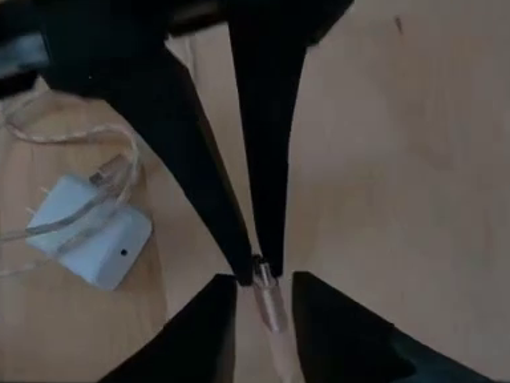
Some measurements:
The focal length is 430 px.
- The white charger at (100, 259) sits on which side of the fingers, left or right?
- Compared with the jaws, the white charger at (100, 259) is off to the left.
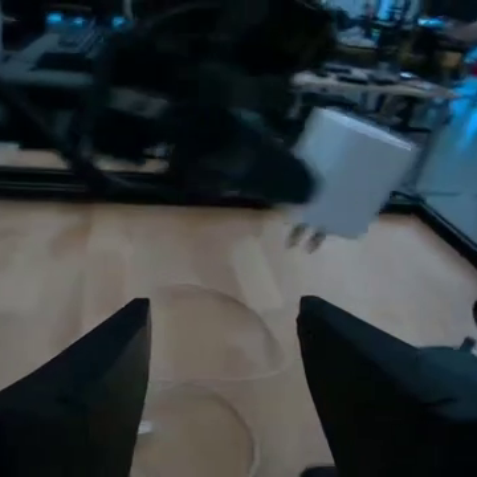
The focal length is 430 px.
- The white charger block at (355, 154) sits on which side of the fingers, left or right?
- Compared with the jaws, the white charger block at (355, 154) is off to the right.
